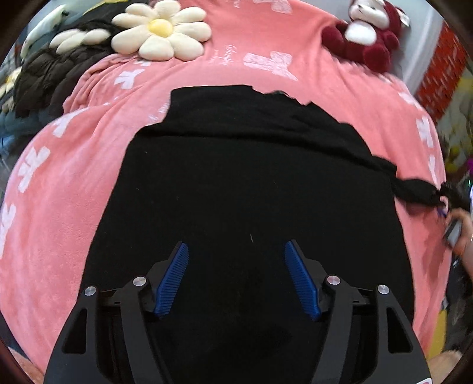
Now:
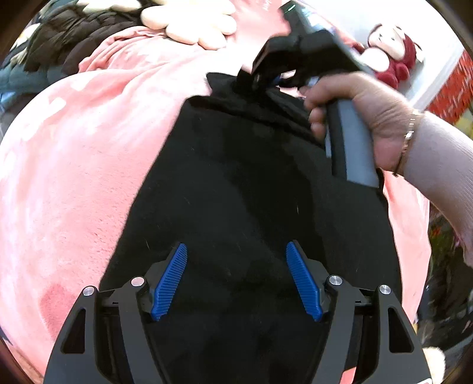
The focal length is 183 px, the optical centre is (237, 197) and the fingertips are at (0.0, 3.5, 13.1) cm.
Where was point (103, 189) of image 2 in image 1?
[75, 238]
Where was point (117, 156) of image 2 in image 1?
[83, 204]
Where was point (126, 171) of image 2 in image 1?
[89, 219]
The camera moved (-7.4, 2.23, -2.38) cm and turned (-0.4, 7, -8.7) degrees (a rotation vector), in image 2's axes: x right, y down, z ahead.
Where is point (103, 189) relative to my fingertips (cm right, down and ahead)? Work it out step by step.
Same point in image 1: (75, 238)
Lens distortion: too large to triangulate
Depth ≈ 14.1 cm
Right of the camera ≈ -12.7 cm
Down from the camera ≈ -0.7 cm
Offset = (right, down, depth) − fingertips = (-12.7, -0.7, 14.1) − (0.0, 3.5, 13.1) = (-12.7, -4.2, 1.0) cm
Would the fingertips close on that exact spot? no
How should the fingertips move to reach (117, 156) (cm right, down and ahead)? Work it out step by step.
Same point in image 1: (83, 204)
Lens distortion: too large to triangulate
Depth ≈ 16.3 cm
Right of the camera ≈ -12.9 cm
Down from the camera ≈ -4.5 cm
Offset = (right, down, depth) − fingertips = (-12.9, -4.5, 16.3) − (0.0, 3.5, 13.1) = (-12.9, -8.0, 3.2) cm
Would the fingertips close on that exact spot? no
